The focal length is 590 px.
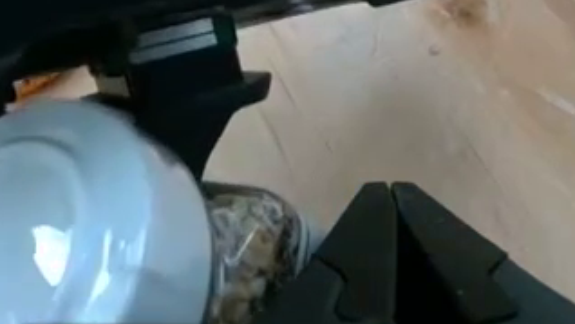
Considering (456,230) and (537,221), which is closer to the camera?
(456,230)

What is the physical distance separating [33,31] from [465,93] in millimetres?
144

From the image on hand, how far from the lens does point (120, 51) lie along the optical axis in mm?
102

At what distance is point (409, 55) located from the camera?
192 millimetres

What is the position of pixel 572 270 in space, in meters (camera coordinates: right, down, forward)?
(0.071, 0.027, 0.144)

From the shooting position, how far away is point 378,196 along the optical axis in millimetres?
98

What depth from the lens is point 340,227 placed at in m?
0.085

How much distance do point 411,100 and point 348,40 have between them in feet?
0.117

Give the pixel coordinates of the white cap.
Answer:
[33, 270]

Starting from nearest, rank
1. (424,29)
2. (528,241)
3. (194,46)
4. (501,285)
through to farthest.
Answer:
1. (501,285)
2. (194,46)
3. (528,241)
4. (424,29)

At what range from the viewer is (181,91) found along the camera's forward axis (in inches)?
4.42

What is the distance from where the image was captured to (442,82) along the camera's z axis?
0.182 metres

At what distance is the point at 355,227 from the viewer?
0.278ft

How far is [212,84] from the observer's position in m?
0.116

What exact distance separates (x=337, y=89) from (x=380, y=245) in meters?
0.123

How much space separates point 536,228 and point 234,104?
0.087 meters

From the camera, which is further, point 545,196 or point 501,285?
point 545,196

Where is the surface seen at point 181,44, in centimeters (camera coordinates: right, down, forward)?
(-1.9, -2.1, 10.7)
